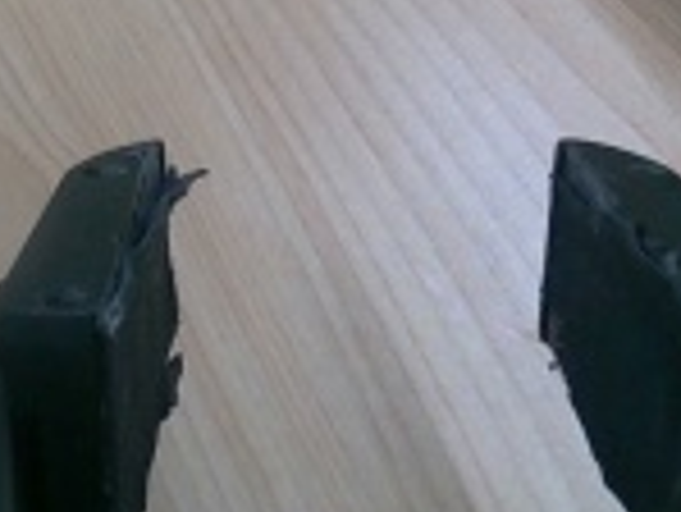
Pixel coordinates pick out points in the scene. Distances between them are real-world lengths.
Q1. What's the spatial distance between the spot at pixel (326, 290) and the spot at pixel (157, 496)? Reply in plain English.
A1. The real-world distance between the spot at pixel (326, 290) and the spot at pixel (157, 496) is approximately 49 millimetres.

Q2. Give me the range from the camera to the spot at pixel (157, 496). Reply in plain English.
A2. In this image, the depth of the spot at pixel (157, 496) is roughly 183 millimetres.

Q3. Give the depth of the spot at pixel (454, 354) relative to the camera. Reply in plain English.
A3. The spot at pixel (454, 354) is at a depth of 185 millimetres.

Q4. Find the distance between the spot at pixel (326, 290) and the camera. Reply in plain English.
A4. The range from the camera to the spot at pixel (326, 290) is 194 millimetres.

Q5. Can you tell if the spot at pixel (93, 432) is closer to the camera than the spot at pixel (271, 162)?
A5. yes

